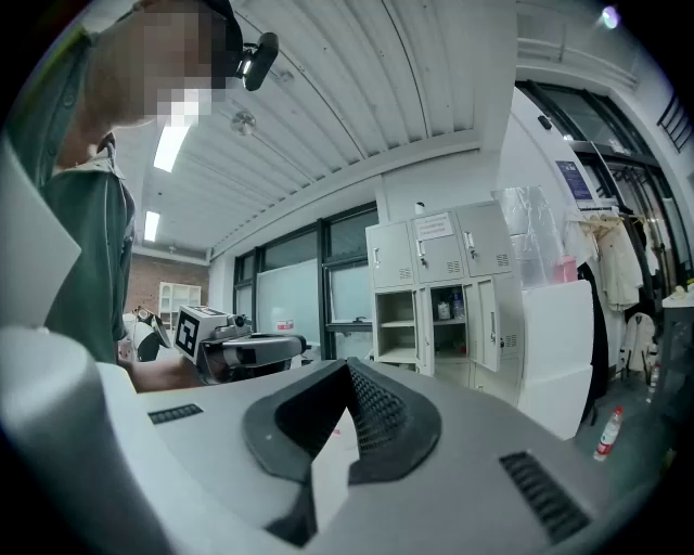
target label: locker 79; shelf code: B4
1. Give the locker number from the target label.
The locker number is 79.
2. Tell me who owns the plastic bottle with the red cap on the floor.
Can't tell from the photo.
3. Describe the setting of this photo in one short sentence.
It is an indoor room with a white ceiling, large windows and lockers.
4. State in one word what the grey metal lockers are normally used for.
Storage
5. Where along the depth axis is the spot at (245, 147), counting from the camera? A rough figure will do. Answer in a sentence.
The camera is 1.2 meters from the spot at (245, 147).
6. Checking: how far is the door at (493, 324) from the spot at (279, 207)? A rough figure will do. Answer in a sentence.
I get 2.7 meters.
7. How far off is the door at (493, 324) from whoever took this picture? A rough figure will do. Tell me briefly.
Close to 0.6 meters.
